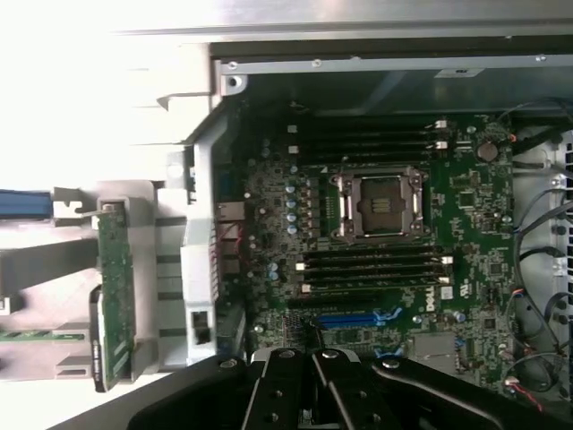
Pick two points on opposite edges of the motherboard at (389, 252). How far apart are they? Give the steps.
True span ~ 29.9 cm
Opposite edges: (224, 254), (512, 252)
Span in pixels = sqrt((512 - 224)**2 + (254 - 252)**2) = 288 px
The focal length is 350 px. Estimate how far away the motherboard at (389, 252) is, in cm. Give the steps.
Depth = focal length * true span / span in pixels = 350 * 29.9 / 288 = 36.3 cm
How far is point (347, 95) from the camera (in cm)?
29.7
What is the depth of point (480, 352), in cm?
37.1
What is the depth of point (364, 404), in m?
0.079
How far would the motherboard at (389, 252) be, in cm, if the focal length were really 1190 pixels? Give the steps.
Depth = focal length * true span / span in pixels = 1190 * 29.9 / 288 = 123.5 cm
